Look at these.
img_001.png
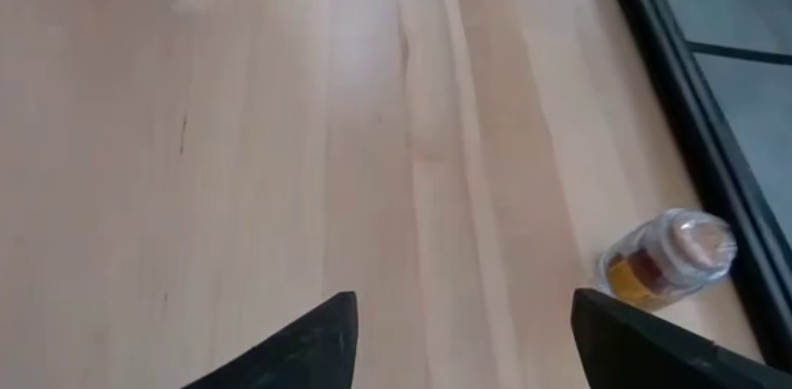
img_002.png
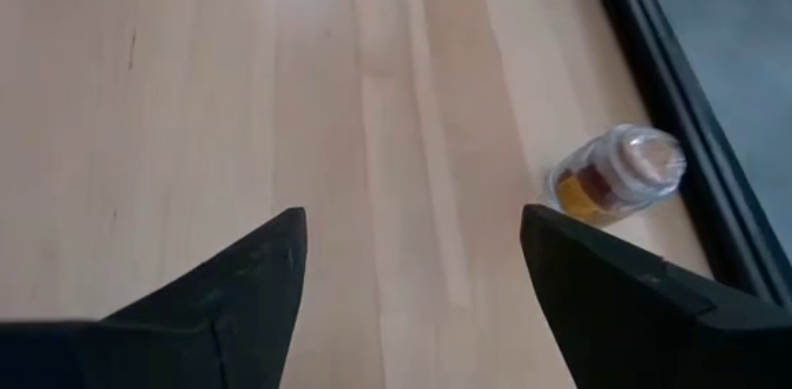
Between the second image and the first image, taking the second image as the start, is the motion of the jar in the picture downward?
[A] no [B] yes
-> B
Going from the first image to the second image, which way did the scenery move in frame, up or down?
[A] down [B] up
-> B
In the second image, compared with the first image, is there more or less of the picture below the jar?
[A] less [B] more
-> B
